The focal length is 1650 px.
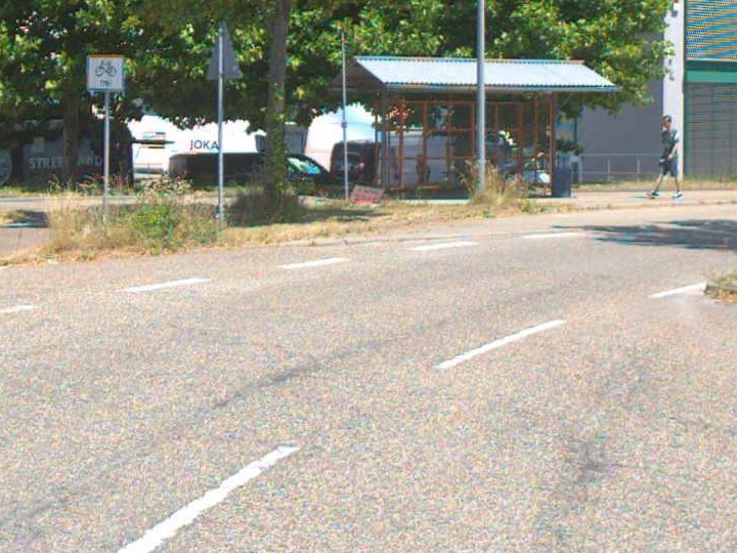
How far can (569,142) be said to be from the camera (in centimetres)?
4261

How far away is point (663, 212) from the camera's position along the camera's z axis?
3160 centimetres

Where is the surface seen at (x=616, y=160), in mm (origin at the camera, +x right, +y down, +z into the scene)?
(7202, -3244, 48853)

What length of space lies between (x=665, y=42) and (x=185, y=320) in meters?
34.6

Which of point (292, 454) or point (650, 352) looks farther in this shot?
point (650, 352)

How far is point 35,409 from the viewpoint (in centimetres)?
948

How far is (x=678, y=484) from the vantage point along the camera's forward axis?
26.8 feet

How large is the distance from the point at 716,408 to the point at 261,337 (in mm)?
3992

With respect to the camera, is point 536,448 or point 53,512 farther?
point 536,448

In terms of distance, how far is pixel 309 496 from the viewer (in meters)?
7.57

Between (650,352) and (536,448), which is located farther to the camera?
(650,352)

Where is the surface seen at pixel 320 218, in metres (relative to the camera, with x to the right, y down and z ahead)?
(-0.76, -0.88, 26.59)

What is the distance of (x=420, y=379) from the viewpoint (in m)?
11.2

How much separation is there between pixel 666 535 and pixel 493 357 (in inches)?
210

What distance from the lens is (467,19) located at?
38029 mm

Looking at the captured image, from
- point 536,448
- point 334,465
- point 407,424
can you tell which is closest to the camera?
point 334,465

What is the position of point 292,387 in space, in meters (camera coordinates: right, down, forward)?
(-0.49, 0.68, 10.61)

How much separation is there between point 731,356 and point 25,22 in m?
25.1

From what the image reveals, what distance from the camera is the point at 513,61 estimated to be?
3517cm

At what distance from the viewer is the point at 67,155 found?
36105 millimetres

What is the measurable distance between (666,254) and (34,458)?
1518cm

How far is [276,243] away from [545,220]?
783 cm

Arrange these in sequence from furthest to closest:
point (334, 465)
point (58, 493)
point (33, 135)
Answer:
point (33, 135) → point (334, 465) → point (58, 493)
